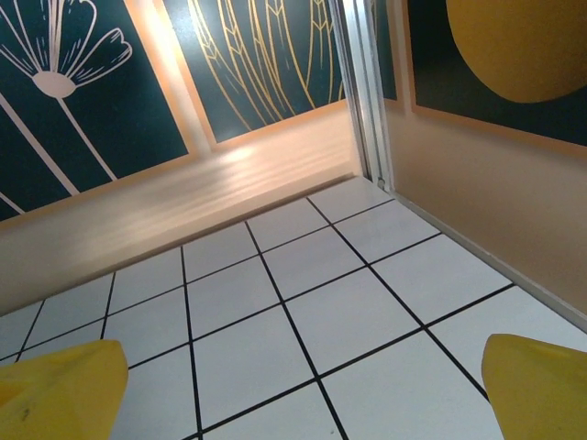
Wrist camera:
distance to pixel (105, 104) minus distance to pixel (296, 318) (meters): 0.110
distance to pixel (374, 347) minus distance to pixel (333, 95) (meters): -0.247
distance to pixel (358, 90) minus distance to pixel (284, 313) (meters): 0.170
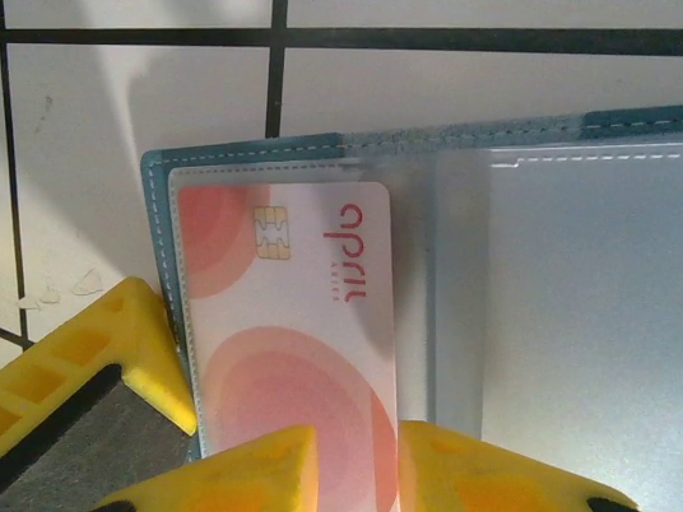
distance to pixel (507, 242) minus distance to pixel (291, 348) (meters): -0.025
